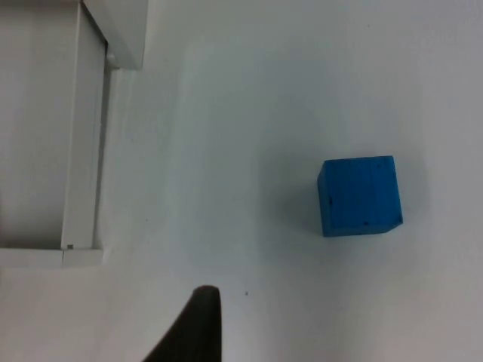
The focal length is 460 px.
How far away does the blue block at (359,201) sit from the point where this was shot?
Approx. 318mm
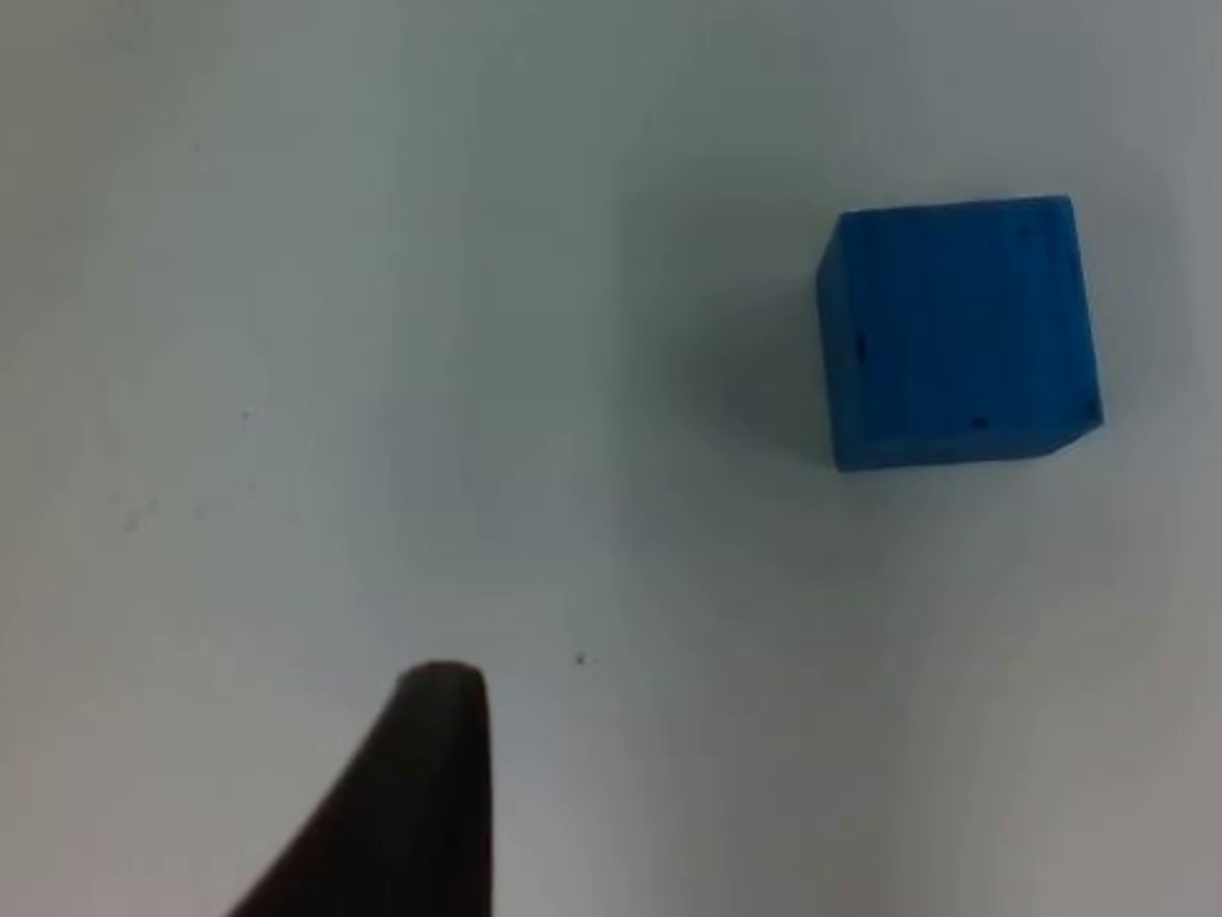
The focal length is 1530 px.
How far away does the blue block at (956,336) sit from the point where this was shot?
Approx. 317mm
